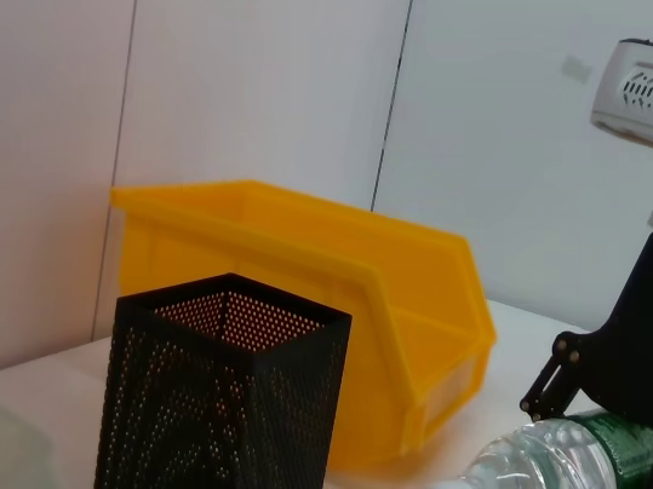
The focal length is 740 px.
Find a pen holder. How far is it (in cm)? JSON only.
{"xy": [219, 393], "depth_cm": 27.2}
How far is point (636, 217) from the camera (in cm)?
75.3
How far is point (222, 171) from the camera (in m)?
0.609
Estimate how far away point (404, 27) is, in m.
0.834
